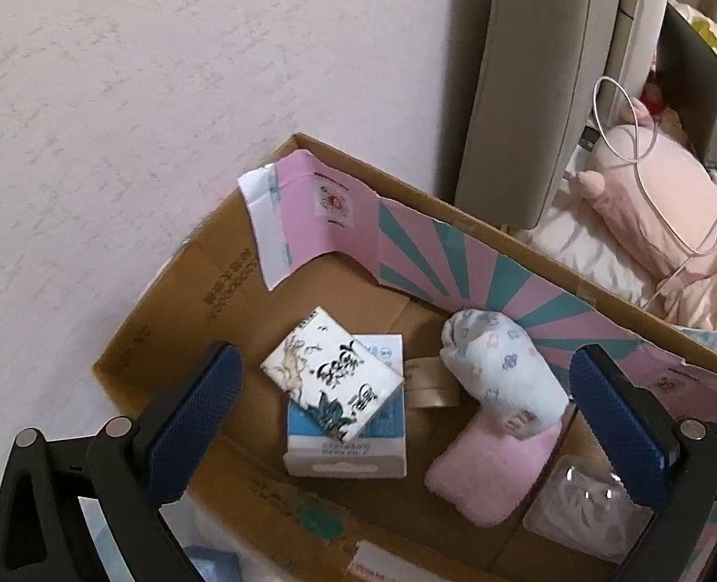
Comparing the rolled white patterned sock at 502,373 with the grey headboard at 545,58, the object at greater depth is the grey headboard.
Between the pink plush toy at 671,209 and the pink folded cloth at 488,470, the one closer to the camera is the pink folded cloth.
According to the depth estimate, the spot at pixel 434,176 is 17.1 inches from the camera.
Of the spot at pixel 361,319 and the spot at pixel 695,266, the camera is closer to the spot at pixel 361,319.
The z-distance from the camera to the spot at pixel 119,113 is 4.7 inches.
